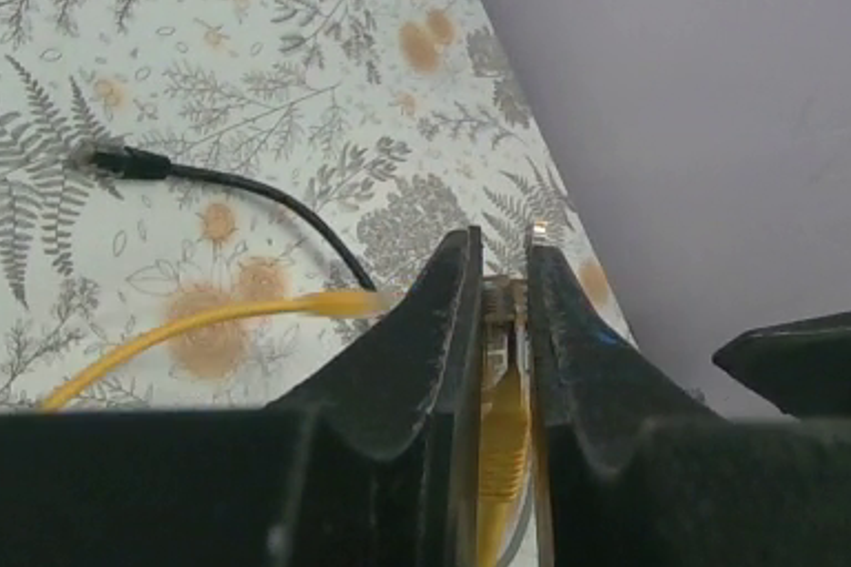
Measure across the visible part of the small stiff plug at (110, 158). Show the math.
True size ≈ 4.2 cm
Edge pixels: (75, 151), (170, 171)
Apparent size = √((170 − 75)² + (171 − 151)²) = 97 px
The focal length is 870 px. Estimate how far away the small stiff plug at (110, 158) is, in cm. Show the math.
Depth = focal length × true size ÷ apparent size = 870 × 4.2 ÷ 97 = 37.7 cm
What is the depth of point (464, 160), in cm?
62.1
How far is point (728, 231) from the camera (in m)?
0.714
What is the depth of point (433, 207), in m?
0.576
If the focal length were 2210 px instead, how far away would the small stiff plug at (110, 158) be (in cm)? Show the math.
Depth = focal length × true size ÷ apparent size = 2210 × 4.2 ÷ 97 = 95.7 cm
